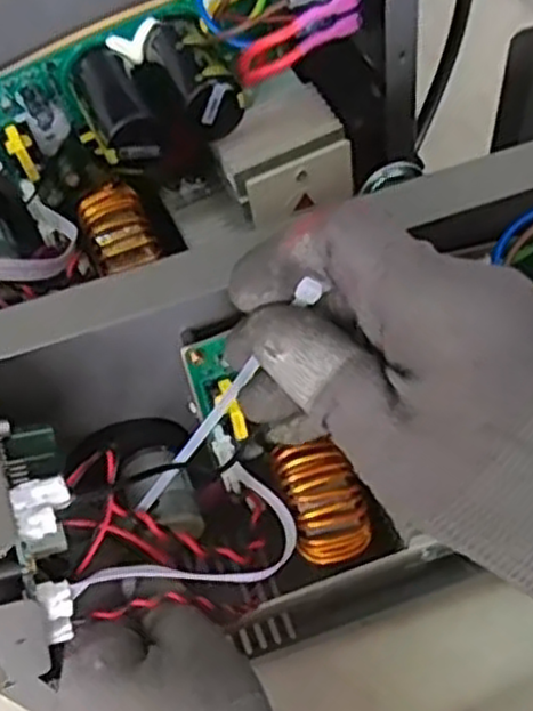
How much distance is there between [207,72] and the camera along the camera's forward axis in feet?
1.208

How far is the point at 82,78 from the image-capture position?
15.36 inches

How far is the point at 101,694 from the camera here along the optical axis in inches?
10.27

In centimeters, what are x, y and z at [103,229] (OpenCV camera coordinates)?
(-7.9, -5.8, 41.8)

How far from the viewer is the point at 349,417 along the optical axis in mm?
230

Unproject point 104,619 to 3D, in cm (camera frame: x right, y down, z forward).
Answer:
(-5.6, 9.2, 28.0)

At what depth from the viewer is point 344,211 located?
0.232 metres

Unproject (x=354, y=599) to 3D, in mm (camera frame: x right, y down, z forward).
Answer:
(41, 113, 370)

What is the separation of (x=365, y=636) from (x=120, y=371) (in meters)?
0.166

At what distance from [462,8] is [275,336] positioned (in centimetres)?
29.3

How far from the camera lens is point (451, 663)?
362 millimetres

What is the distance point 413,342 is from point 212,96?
19.0 centimetres

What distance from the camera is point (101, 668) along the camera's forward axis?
0.263 meters

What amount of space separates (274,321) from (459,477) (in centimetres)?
7.1

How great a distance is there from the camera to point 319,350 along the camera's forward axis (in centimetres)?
24.1

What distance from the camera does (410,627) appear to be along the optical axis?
36.8 cm
